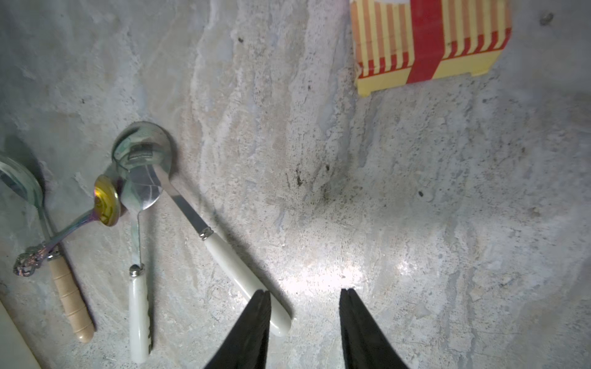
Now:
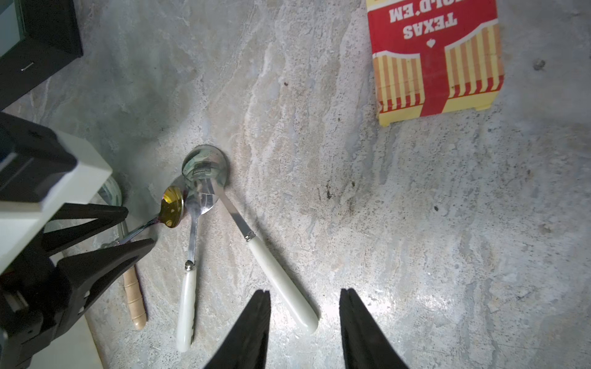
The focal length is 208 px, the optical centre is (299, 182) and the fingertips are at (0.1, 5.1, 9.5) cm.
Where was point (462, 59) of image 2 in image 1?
[462, 6]
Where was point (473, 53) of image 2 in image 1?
out of view
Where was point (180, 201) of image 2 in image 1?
[114, 194]
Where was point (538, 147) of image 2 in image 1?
[535, 120]
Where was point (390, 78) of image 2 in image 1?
[371, 31]
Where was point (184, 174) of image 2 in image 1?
[116, 159]
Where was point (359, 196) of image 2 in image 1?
[334, 182]
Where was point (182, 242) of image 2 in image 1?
[127, 242]
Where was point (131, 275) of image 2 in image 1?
[67, 284]
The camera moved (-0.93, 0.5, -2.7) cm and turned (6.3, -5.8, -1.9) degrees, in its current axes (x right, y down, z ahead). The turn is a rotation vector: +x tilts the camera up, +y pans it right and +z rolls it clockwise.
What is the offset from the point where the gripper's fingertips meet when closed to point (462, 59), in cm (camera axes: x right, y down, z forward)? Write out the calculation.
Match in image 1: (462, 6)
Lens distortion: small
Without the rotation = (462, 6) rotated by (-6.3, 5.8, 1.9) degrees = (489, 35)
Parallax in x = 489 - 462 = 27 px
Pixels from centre = 489 - 299 = 190 px
Depth = (focal length * move right - pixels from centre * move ahead) / parallax = (208 * (-0.93) - 190 * (-2.7)) / 27 = (-193.44 - (-513)) / 27 = 319.56 / 27 = 11.8 cm
Right of the camera ~ 9.3 cm
Down from the camera ~ -6.5 cm
From the fingertips = (right, down, depth) - fingertips = (9.3, -6.5, 11.8) - (0.1, 5.1, 9.5) = (9.2, -11.6, 2.3) cm
Between the fingers? no
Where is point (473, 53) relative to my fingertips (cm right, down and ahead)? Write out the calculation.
Match in image 1: out of view, so can't triangulate
Depth ~ 11.2 cm
Right of the camera ~ 9.4 cm
Down from the camera ~ -6.5 cm
From the fingertips = (right, down, depth) - fingertips = (9.4, -6.5, 11.2) - (0.1, 5.1, 9.5) = (9.3, -11.6, 1.7) cm
Between the fingers? no
